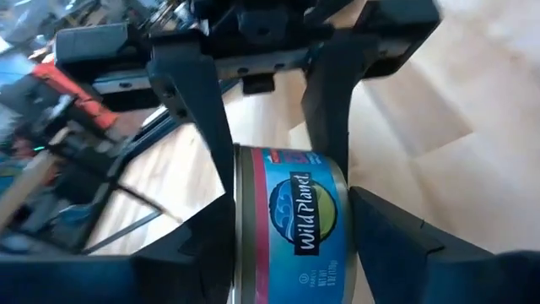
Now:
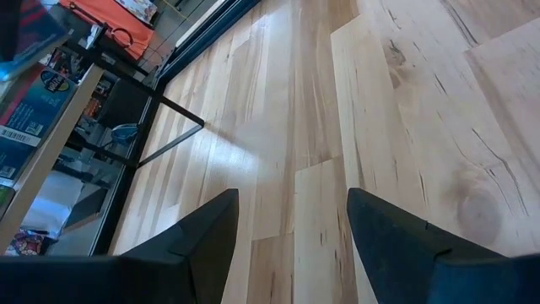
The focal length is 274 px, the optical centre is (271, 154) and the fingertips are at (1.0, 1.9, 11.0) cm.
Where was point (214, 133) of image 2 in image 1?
[172, 220]
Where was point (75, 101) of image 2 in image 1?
[23, 183]
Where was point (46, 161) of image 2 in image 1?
out of view
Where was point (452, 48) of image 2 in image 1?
[397, 158]
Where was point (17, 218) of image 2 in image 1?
out of view
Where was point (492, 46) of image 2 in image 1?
[429, 159]
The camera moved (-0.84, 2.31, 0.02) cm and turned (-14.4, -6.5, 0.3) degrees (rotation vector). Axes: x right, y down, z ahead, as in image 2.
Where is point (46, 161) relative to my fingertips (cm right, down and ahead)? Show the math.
Same point in image 1: out of view, so can't triangulate
Estimated depth ~ 23.2 cm
Right of the camera ~ -19.3 cm
Down from the camera ~ 0.6 cm
Offset = (right, down, depth) - fingertips = (-19.3, 0.6, 23.2) - (1.0, 1.9, 11.0) = (-20.3, -1.3, 12.2) cm
Would closing now pinch that exact spot? no
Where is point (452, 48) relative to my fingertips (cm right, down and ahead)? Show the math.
Same point in image 1: (397, 158)
Lens distortion: small
With the camera's turn undone = (397, 158) rotated by (14.4, 6.5, -0.3) degrees = (441, 85)
Parallax in y = 85 - 48 = 37 px
Pixels from centre = 85 - 154 = -69 px
Depth = (focal length * move down - pixels from centre * move ahead) / parallax = (274 * 2.31 - (-69) * 0.02) / 37 = (632.94 - (-1.38)) / 37 = 634.32 / 37 = 17.1 cm
Right of the camera = (x - centre x) * depth / focal length = (452 - 271) * 17.1 / 274 = 11.3 cm
Down from the camera = (y - centre y) * depth / focal length = (48 - 154) * 17.1 / 274 = -6.6 cm
Offset = (right, down, depth) - fingertips = (11.3, -6.6, 17.1) - (1.0, 1.9, 11.0) = (10.3, -8.5, 6.1) cm
Would closing now pinch that exact spot? no
